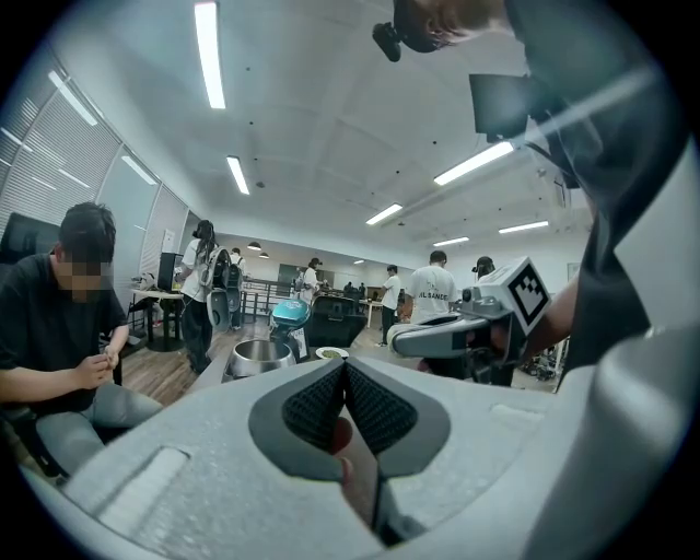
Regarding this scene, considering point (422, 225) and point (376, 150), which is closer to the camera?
point (376, 150)

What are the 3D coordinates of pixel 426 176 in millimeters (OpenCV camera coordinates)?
(1757, -2234, 3110)

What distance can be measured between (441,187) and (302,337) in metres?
4.187

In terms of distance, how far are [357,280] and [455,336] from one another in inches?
230.88

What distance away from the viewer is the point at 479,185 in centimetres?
266.1

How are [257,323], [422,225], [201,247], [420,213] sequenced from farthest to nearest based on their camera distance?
[422,225], [420,213], [257,323], [201,247]

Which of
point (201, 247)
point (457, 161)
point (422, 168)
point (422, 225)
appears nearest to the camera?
point (201, 247)

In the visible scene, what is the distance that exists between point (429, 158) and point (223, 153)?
4.314 m

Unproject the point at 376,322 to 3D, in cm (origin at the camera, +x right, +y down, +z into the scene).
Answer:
(102.1, 149.9, 539.2)

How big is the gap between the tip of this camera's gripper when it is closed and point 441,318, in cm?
15.6

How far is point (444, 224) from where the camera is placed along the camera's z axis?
4656 mm

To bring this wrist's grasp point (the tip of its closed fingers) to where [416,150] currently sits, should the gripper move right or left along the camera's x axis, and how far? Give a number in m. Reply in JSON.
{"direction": "right", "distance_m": 1.298}

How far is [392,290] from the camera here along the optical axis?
3.189 m

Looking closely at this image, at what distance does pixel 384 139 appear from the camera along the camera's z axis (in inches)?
95.95

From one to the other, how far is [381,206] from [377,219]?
3.736ft

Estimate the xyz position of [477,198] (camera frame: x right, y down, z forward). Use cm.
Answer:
(308.4, -186.7, 307.1)

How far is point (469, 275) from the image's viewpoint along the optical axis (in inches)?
191.02

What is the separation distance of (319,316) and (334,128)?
316.3cm

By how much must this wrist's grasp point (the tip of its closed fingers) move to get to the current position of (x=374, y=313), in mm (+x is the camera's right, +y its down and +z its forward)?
(1012, 1243, 5733)

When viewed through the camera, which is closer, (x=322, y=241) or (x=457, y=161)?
(x=457, y=161)

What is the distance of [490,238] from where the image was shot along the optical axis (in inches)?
172.08

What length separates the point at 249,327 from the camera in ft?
10.656

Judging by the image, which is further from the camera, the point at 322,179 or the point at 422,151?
the point at 322,179

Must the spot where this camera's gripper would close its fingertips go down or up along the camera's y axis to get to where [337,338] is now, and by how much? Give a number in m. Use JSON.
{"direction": "down", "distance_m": 0.433}

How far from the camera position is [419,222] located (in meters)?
4.926

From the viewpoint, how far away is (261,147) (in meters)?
2.729

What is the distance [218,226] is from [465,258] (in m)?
7.991
